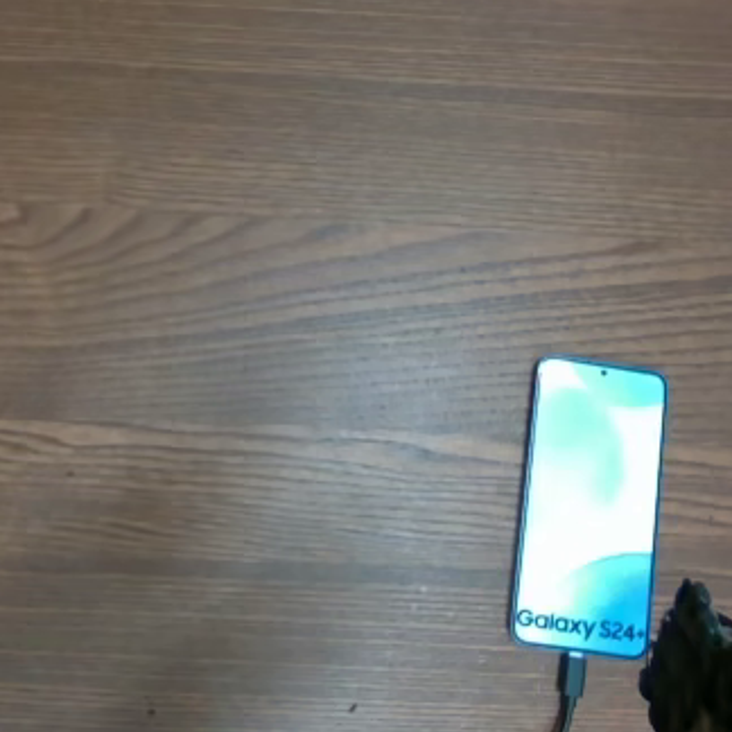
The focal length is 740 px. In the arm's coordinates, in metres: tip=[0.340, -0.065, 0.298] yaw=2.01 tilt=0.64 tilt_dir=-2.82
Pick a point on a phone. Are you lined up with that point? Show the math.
Phone: pixel (584, 570)
Where the gripper would land if lowered straight down: (265, 542)
Error right in the image ≈ 0.172 m
Error up in the image ≈ -0.012 m
Image right, in the arm's axes = (cos(yaw), sin(yaw)) = (cos(2.01), sin(2.01)) = (-0.425, 0.905)
Image up, in the arm's axes = (-sin(yaw), cos(yaw)) = (-0.905, -0.425)
Move = error right · image right + error up · image up = 0.172 · (-0.425, 0.905) + (-0.012) · (-0.905, -0.425) = (-0.062, 0.161) m
Target = tip + move = (0.340, -0.065) + (-0.062, 0.161) = (0.278, 0.096) m
Length of the move = √((-0.062)² + 0.161²) = 0.173 m
Lined up (within 0.02 m)? 0.173 ≥ 0.02, so no
